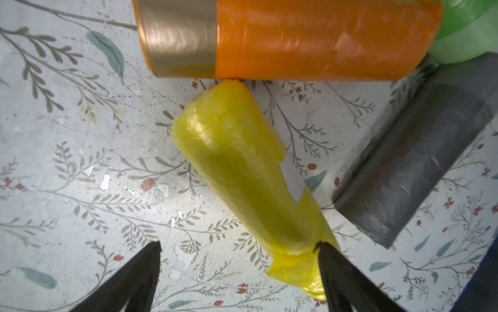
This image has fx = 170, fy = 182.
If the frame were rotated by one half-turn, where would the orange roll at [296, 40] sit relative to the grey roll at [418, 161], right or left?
Right
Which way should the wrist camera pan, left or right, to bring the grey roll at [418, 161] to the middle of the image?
Right
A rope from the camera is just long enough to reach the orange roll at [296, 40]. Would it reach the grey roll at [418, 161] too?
No
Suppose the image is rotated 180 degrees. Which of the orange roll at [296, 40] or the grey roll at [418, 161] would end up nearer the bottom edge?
The orange roll
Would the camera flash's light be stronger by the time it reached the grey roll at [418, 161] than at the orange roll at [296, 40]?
No
